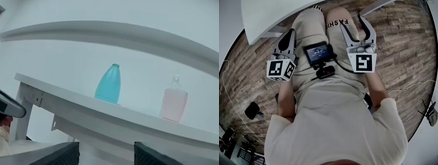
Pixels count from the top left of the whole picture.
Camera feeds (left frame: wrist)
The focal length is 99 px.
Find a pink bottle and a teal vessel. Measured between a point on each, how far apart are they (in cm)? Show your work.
Pink bottle: pixel (174, 99), depth ≈ 27.4 cm
Teal vessel: pixel (109, 84), depth ≈ 31.6 cm
Gap across the image ≈ 20.8 cm
Depth gap = 31.6 - 27.4 = 4.2 cm
Straight-line distance = sqrt(gap across the image^2 + depth gap^2) = sqrt(20.8^2 + 4.2^2) = 21.2 cm
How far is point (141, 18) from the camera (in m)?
0.76
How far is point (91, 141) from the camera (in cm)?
27.7
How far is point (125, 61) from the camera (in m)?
0.88
